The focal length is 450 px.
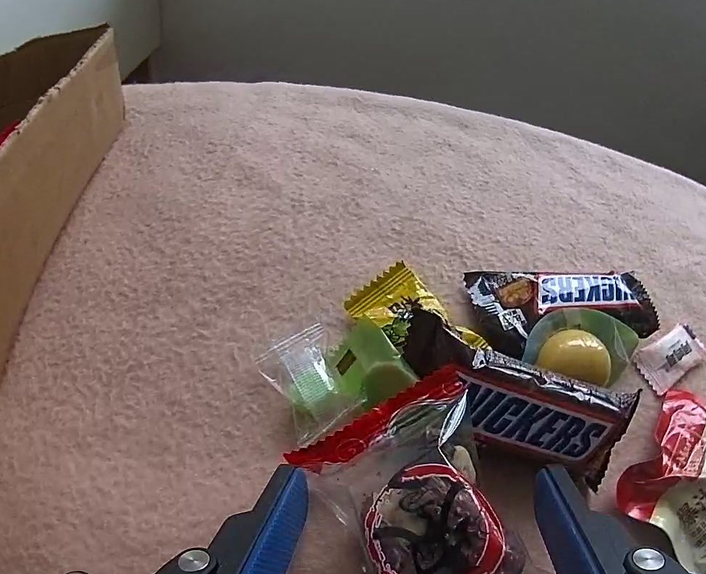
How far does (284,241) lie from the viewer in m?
0.178

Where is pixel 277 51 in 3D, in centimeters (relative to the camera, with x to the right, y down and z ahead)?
(-13.1, -37.6, 63.4)

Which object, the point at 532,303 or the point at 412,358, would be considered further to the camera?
the point at 532,303

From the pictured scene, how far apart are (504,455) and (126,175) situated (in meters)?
0.211

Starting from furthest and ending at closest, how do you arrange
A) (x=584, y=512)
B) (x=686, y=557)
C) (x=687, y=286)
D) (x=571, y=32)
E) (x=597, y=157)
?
(x=571, y=32) → (x=597, y=157) → (x=687, y=286) → (x=686, y=557) → (x=584, y=512)

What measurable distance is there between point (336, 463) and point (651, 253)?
0.203 metres

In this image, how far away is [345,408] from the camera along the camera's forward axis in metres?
0.129

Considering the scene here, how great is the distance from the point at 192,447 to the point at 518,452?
10.0 centimetres

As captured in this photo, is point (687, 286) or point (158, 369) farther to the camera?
point (687, 286)

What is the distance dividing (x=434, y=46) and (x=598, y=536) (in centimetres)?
69.4

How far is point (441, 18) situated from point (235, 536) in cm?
68.9

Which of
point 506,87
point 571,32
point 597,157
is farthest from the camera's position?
point 506,87

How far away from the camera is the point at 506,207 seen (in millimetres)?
208

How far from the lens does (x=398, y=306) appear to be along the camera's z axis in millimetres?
155

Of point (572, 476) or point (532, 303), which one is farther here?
point (532, 303)

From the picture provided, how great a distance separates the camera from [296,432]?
0.129 meters

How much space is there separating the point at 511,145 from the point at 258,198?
150mm

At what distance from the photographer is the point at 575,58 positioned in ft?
1.929

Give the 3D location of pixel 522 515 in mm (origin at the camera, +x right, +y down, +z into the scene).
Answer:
(51, 70, 117)

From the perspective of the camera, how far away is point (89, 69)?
161mm

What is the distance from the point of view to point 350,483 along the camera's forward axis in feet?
0.358

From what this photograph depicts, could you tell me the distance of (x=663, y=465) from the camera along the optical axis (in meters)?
0.119

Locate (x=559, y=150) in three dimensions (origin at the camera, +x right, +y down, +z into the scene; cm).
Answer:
(12.6, -9.1, 25.1)
